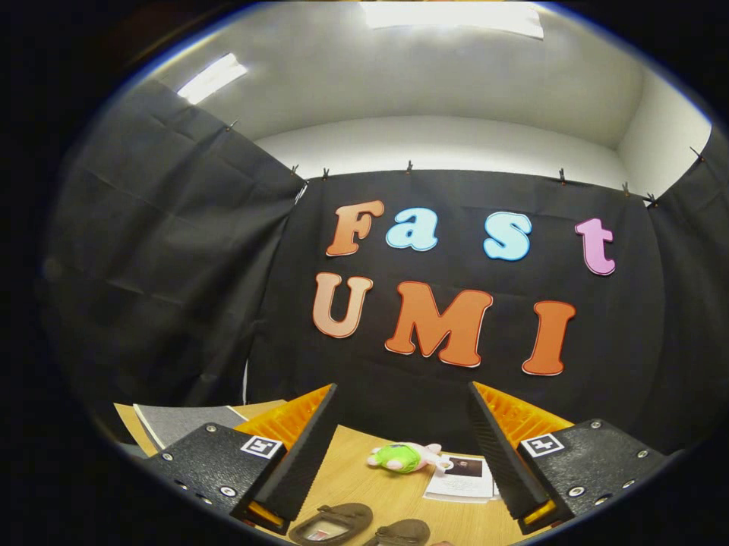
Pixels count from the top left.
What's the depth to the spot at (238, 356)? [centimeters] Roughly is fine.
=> approx. 111cm
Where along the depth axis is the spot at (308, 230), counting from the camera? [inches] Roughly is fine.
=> approx. 52in
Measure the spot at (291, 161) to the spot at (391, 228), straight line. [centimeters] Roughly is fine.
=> approx. 147cm
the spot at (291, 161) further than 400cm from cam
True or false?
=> false
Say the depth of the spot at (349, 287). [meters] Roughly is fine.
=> approx. 1.07m
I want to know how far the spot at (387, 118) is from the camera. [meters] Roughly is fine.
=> approx. 1.76m
